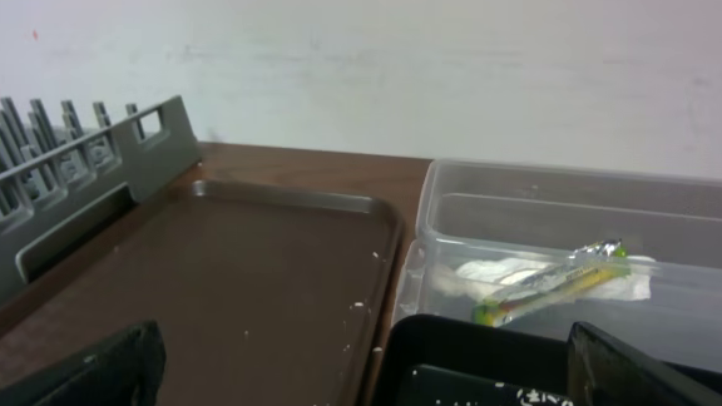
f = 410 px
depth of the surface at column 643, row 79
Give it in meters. 0.503 m.
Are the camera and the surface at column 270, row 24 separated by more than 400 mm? Yep.
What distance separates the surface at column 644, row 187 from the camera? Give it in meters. 0.331 m.
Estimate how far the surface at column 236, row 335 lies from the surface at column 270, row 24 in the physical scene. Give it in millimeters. 440 mm.
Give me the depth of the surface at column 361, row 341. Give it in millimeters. 307 mm.
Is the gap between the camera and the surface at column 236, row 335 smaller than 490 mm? Yep.
